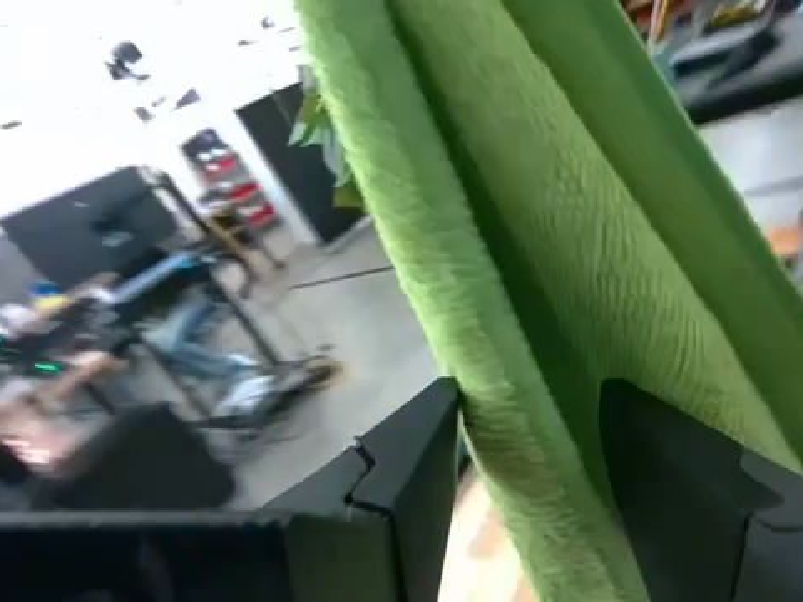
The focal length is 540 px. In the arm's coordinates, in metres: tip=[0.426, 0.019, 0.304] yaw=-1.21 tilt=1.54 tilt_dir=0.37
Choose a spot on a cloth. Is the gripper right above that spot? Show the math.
Cloth: at (589, 273)
Going straight down, the gripper lands at: (531, 400)
Gap right in the image ~ 0.019 m
Gap up in the image ~ 0.005 m
Image right, in the arm's axes = (cos(yaw), sin(yaw)) = (cos(-1.21), sin(-1.21)) = (0.353, -0.936)
Image up, in the arm's axes = (-sin(yaw), cos(yaw)) = (0.936, 0.353)
Move = gap right * image right + gap up * image up = 0.019 * (0.353, -0.936) + 0.005 * (0.936, 0.353) = (0.011, -0.016) m
New position = tip + move = (0.426, 0.019) + (0.011, -0.016) = (0.437, 0.003) m
Length of the move = sqrt(0.011**2 + (-0.016)**2) = 0.019 m
Lined up (within 0.02 m)? 0.019 < 0.02, so yes
